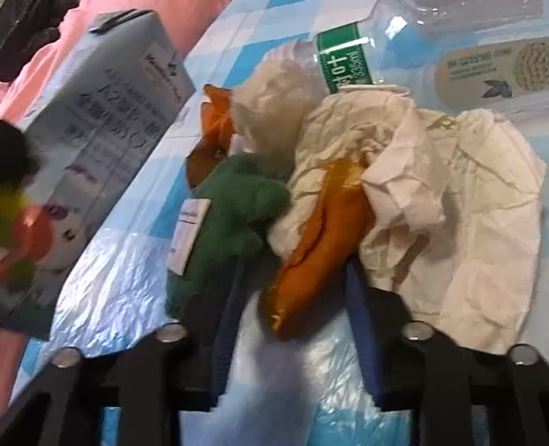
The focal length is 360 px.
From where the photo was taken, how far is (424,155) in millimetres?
95

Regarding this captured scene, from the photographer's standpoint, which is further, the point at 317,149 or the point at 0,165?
the point at 317,149

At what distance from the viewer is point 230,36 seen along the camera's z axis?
0.872 feet

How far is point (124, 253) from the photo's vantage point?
0.607 ft

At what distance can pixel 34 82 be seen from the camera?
0.350m

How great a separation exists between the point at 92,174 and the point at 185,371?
69mm

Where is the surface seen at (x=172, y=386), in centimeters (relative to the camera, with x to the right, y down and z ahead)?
(-2.2, 3.5, 6.8)

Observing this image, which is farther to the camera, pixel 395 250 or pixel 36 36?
pixel 36 36

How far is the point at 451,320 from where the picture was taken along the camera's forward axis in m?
0.093

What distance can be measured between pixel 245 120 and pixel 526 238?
0.111 metres

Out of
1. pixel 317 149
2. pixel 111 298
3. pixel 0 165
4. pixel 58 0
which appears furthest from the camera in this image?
pixel 58 0

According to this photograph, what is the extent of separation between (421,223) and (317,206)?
0.034m

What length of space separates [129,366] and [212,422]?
0.066 metres

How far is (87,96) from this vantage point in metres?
0.099

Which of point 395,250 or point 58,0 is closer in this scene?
point 395,250

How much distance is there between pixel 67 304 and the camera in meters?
0.185

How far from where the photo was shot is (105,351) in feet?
0.510

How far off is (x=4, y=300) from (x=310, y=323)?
0.103 m

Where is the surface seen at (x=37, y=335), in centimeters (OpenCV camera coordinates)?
(-7.8, 3.9, 9.4)

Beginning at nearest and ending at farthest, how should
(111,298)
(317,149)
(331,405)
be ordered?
(331,405) < (317,149) < (111,298)

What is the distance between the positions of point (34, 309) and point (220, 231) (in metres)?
0.071

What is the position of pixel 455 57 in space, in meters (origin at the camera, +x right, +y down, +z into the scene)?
(0.065, -0.058, 0.105)

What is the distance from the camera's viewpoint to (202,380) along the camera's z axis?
71 mm
